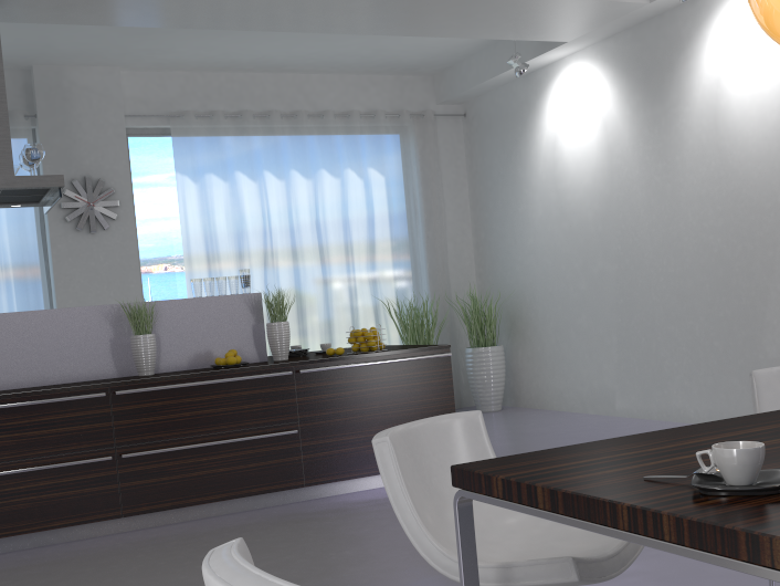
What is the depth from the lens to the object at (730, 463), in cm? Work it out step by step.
Edge pixels: (696, 457), (764, 457)
Actual size across the view ≈ 11.2 cm
Apparent size = 764 - 696 = 68 px
Focal length ≈ 980 px
Depth = focal length × actual size / apparent size = 980 × 11.2 / 68 = 161.4 cm
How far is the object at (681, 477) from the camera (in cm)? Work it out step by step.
Edge pixels: (644, 479), (719, 470)
Actual size across the view ≈ 13.1 cm
Apparent size = √((719 - 644)² + (479 - 470)²) = 76 px
Depth = focal length × actual size / apparent size = 980 × 13.1 / 76 = 168.9 cm
